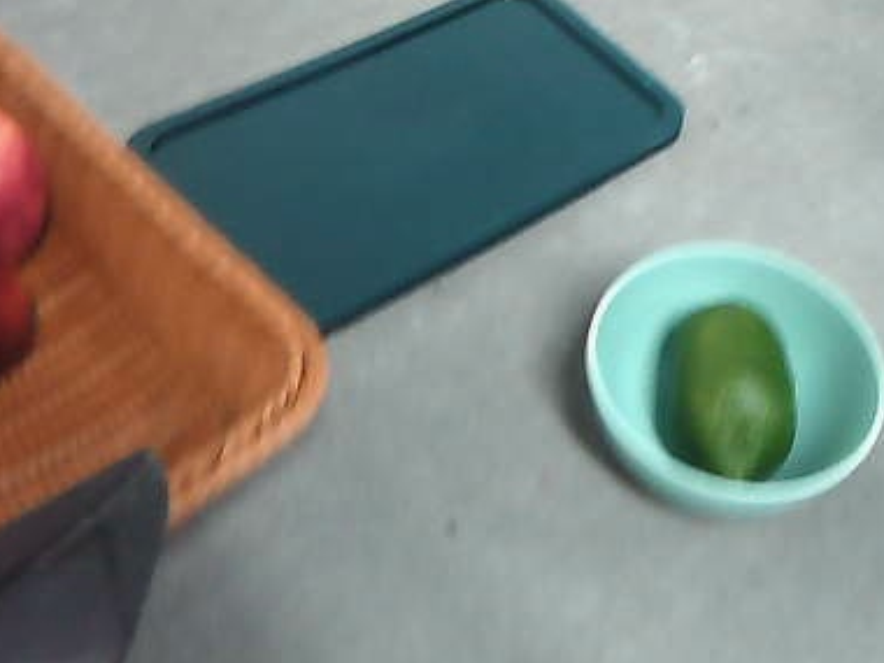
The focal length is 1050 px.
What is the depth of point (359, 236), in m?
0.519
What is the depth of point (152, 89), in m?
0.578
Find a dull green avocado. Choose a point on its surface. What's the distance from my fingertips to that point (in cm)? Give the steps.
Where the fingertips would meet: at (568, 475), depth ≈ 12.3 cm
Dull green avocado: at (724, 412), depth ≈ 42.6 cm
Ahead = object depth - fingertip depth = 42.6 - 12.3 = 30.3 cm
Right of the fingertips ≈ 6.6 cm
Down from the fingertips ≈ 4.8 cm
Distance = √(ahead² + right² + down²) = √(30.3² + 6.6² + 4.8²) = 31.4 cm
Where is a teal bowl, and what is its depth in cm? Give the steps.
Position in the image: (829, 338)
Opposite edges: (737, 245), (737, 512)
Size in pixels = 512 - 245 = 267 px
Real size ≈ 11.8 cm
Depth = focal length · real size / size in pixels = 1050 · 11.8 / 267 = 46.4 cm
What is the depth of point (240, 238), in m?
0.511
